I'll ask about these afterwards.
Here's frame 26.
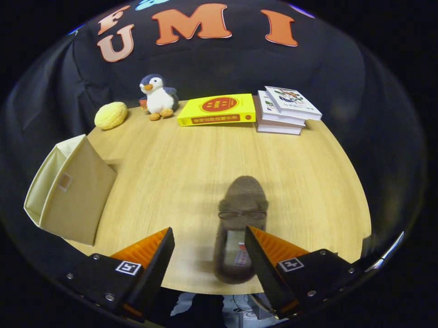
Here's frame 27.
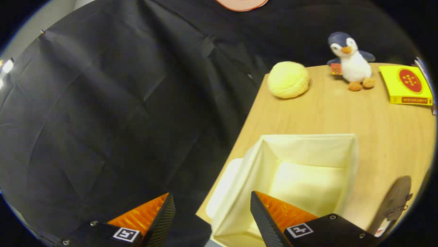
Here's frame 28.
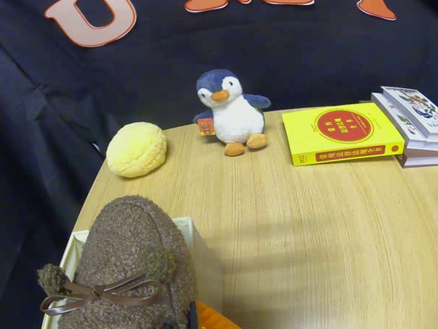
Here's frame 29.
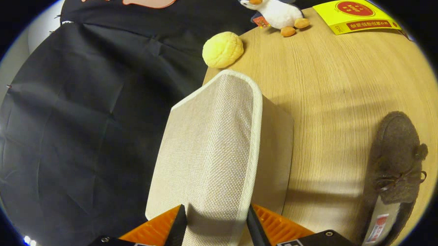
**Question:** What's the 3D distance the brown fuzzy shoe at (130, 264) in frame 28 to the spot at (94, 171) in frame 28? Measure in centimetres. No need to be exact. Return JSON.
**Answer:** {"result_cm": 98}

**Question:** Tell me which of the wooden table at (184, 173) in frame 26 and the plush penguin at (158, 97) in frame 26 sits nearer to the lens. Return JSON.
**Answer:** {"result": "wooden table"}

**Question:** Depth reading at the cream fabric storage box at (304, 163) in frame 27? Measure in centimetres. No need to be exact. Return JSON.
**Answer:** {"result_cm": 33}

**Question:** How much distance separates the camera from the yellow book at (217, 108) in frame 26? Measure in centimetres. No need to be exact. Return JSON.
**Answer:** {"result_cm": 47}

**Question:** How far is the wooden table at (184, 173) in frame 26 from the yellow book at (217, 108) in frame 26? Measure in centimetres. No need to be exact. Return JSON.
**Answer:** {"result_cm": 27}

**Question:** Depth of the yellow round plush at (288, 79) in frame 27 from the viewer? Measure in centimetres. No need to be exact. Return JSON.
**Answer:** {"result_cm": 48}

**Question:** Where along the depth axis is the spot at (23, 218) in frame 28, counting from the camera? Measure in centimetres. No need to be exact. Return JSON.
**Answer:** {"result_cm": 63}

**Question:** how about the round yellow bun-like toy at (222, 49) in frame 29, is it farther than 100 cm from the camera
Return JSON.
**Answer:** {"result": false}

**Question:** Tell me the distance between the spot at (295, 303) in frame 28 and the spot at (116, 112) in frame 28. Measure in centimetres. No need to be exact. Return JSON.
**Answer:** {"result_cm": 90}

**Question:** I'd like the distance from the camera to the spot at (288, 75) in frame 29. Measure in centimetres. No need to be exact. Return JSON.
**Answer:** {"result_cm": 36}

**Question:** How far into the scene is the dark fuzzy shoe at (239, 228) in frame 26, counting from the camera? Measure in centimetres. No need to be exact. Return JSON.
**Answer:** {"result_cm": 20}

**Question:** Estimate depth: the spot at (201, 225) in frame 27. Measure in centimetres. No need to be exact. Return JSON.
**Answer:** {"result_cm": 86}

